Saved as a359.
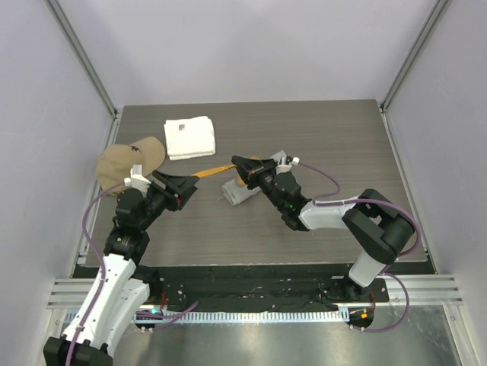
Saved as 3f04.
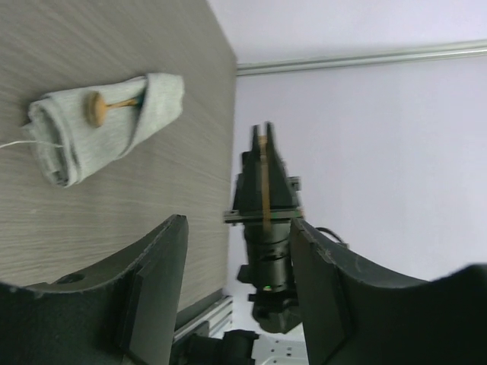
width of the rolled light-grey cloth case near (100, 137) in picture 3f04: 8.9 cm
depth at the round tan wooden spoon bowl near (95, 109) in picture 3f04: 32.8 cm
